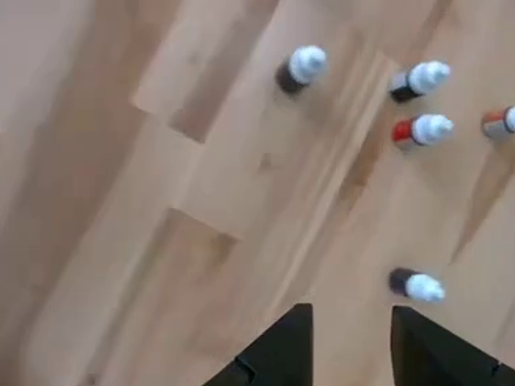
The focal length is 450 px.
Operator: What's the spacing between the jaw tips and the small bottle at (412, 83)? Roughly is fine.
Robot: approximately 8 in
